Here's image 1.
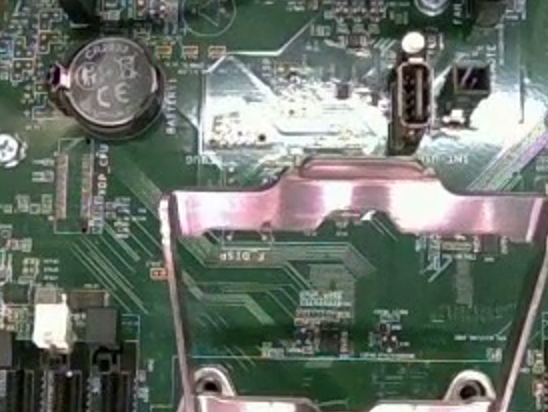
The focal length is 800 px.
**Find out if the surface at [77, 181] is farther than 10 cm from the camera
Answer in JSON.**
{"result": true}

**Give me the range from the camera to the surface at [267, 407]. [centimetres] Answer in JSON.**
{"result_cm": 16.2}

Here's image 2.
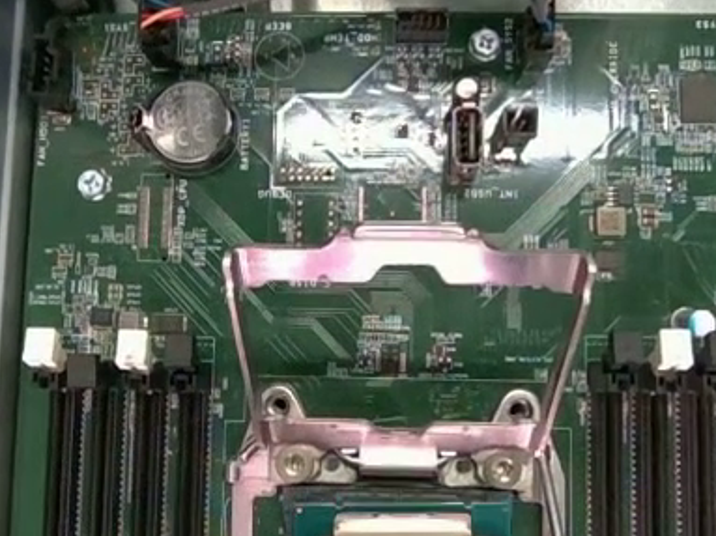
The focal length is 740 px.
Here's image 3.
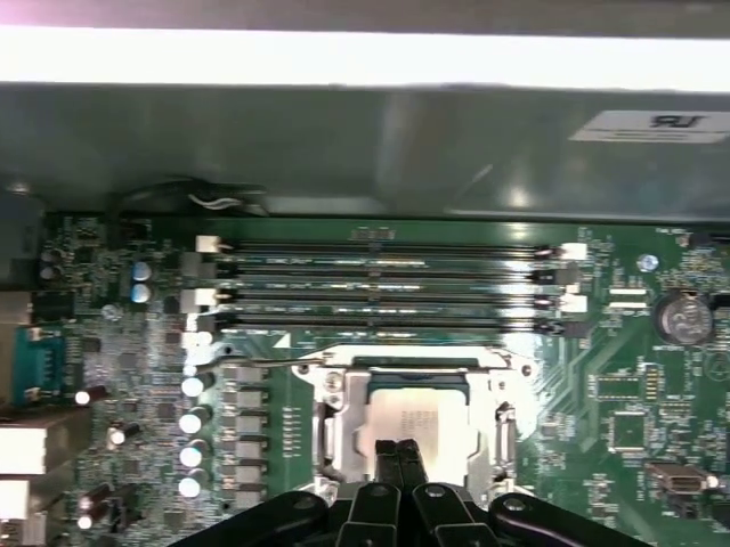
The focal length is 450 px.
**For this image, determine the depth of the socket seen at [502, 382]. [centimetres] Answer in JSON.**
{"result_cm": 18.6}

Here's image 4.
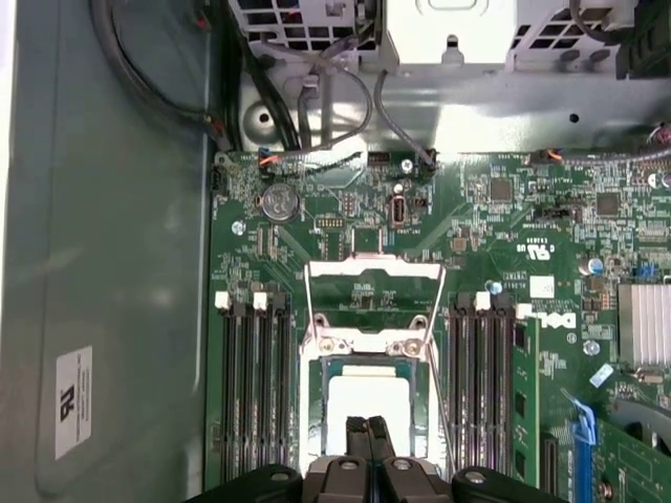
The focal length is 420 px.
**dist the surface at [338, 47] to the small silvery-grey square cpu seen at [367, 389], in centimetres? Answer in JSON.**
{"result_cm": 18.9}

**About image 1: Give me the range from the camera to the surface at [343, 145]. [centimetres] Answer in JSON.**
{"result_cm": 17.7}

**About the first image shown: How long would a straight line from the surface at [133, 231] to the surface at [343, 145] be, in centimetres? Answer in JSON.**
{"result_cm": 5.0}

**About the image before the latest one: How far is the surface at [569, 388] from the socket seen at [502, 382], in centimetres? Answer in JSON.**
{"result_cm": 3.1}

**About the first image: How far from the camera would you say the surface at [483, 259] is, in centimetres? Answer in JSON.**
{"result_cm": 17.1}

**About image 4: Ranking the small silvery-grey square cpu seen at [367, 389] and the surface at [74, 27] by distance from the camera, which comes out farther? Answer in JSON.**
{"result": "small silvery-grey square cpu seen at [367, 389]"}

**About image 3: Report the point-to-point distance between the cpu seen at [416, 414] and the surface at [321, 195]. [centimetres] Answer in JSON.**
{"result_cm": 9.5}

